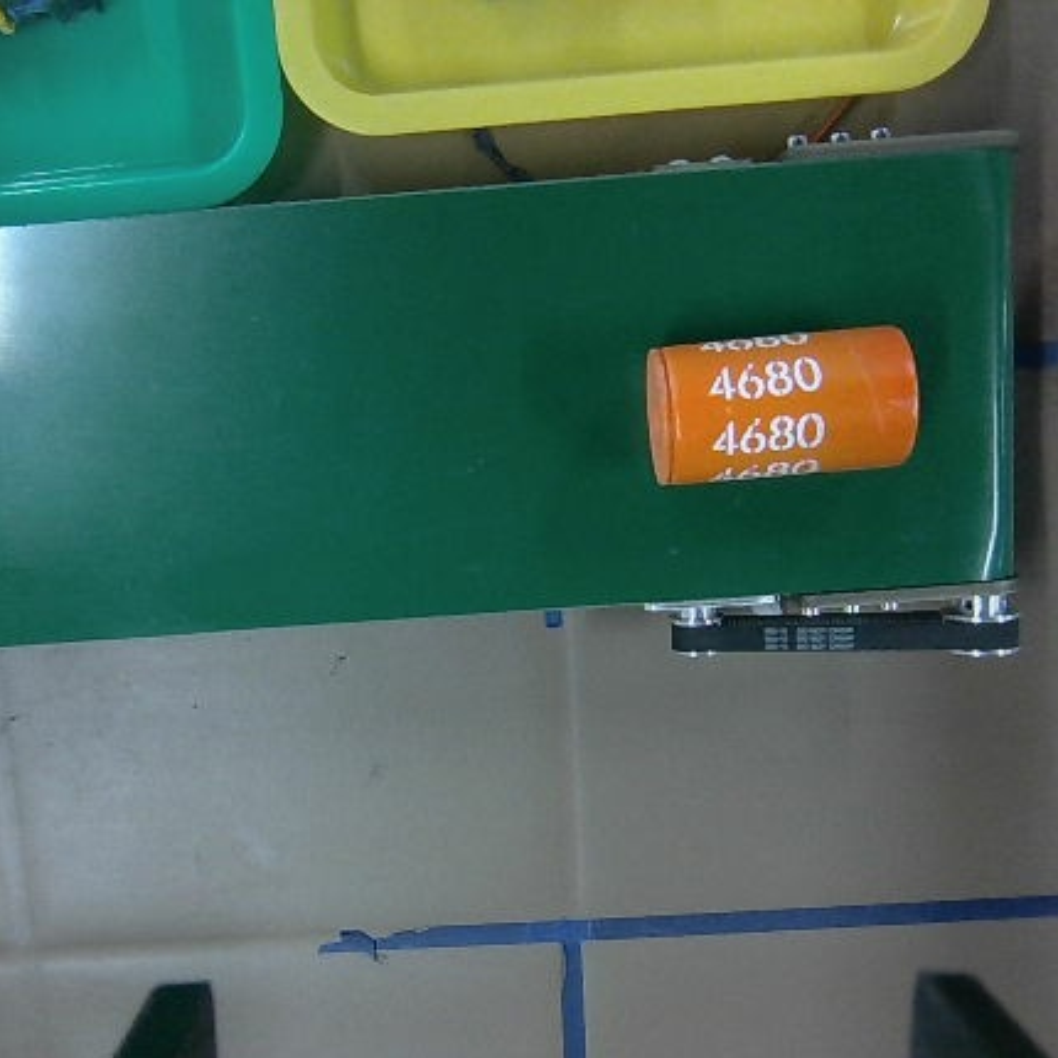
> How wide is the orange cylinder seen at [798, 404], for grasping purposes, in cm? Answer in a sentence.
The true width of the orange cylinder seen at [798, 404] is 4.6 centimeters.
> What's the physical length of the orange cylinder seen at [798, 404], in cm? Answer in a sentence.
In real life, the orange cylinder seen at [798, 404] is about 8.6 centimeters long.
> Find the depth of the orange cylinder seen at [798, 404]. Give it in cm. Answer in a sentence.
The orange cylinder seen at [798, 404] sits 36.9 centimeters from the camera.
